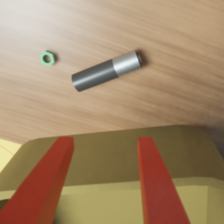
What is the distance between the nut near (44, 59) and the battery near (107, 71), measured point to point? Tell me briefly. 49 mm or so.
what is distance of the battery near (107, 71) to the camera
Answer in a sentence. It's about 153 mm away.
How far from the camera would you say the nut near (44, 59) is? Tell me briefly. Estimated at 166 mm.
